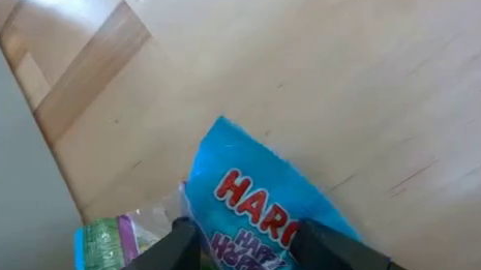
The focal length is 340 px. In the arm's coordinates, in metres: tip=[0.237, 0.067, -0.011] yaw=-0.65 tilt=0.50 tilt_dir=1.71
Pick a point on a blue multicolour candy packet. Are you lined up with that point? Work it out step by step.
Blue multicolour candy packet: pixel (265, 229)
Spot straight below the gripper: (252, 233)
Error right in the picture ≈ 0.008 m
Error up in the picture ≈ 0.003 m
Picture right, in the arm's axes = (cos(yaw), sin(yaw)) = (cos(-0.65), sin(-0.65)) = (0.796, -0.605)
Picture up, in the arm's axes = (-sin(yaw), cos(yaw)) = (0.605, 0.796)
Move = error right × picture right + error up × picture up = 0.008 × (0.796, -0.605) + 0.003 × (0.605, 0.796) = (0.008, -0.002) m
Target = tip + move = (0.237, 0.067) + (0.008, -0.002) = (0.245, 0.065) m
Distance to move = √(0.008² + (-0.002)²) = 0.008 m
Lined up (within 0.02 m)? 0.008 < 0.02, so yes
